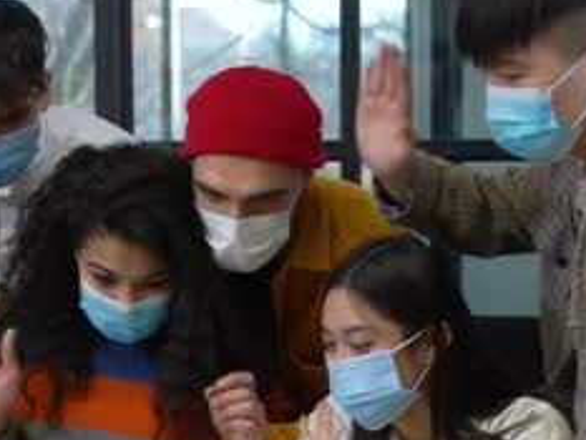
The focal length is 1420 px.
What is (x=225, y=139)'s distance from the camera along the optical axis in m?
2.25

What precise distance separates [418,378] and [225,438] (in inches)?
12.9

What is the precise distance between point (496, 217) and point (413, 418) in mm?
511

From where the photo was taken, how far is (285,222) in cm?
231

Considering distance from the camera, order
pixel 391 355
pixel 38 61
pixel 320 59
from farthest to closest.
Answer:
pixel 320 59 > pixel 38 61 > pixel 391 355

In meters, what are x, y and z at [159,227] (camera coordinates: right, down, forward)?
(-0.21, 0.01, 2.25)

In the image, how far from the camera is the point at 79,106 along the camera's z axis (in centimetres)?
295

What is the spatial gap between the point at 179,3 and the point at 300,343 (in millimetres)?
893

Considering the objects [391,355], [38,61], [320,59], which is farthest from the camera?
[320,59]

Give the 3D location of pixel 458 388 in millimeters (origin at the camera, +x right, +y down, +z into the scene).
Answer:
(243, 246, 2070)

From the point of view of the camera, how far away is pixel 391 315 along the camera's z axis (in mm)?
2061

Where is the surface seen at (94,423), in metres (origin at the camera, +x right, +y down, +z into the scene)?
(-0.32, 0.33, 2.28)

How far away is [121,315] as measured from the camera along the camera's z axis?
223 cm

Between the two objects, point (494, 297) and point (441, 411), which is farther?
point (494, 297)

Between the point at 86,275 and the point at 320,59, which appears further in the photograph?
the point at 320,59

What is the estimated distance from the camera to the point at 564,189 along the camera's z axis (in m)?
2.40

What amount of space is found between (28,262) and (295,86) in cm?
53

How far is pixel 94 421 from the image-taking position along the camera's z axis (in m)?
2.28

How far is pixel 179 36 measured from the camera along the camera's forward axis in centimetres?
295

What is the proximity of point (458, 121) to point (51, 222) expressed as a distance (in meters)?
0.97

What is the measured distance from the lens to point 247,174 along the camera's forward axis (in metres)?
2.25

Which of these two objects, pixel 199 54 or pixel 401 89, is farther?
pixel 199 54

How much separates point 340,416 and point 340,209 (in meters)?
0.44
